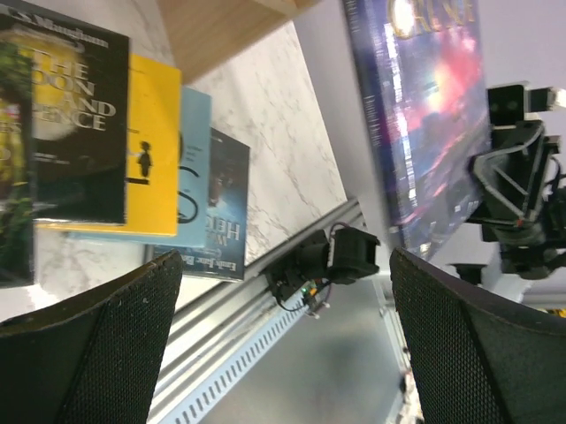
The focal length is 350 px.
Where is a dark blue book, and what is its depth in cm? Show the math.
Pixel: (221, 260)
Edges: (208, 275), (215, 130)
Span in the image = sqrt((215 - 208)**2 + (275 - 130)**2) = 145 px
True span ~ 21.1 cm
Depth = focal length * true span / span in the image = 350 * 21.1 / 145 = 50.9 cm
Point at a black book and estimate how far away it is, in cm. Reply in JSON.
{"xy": [81, 59], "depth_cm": 35.1}
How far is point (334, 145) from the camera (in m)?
0.856
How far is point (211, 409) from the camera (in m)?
0.450
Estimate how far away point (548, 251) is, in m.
0.386
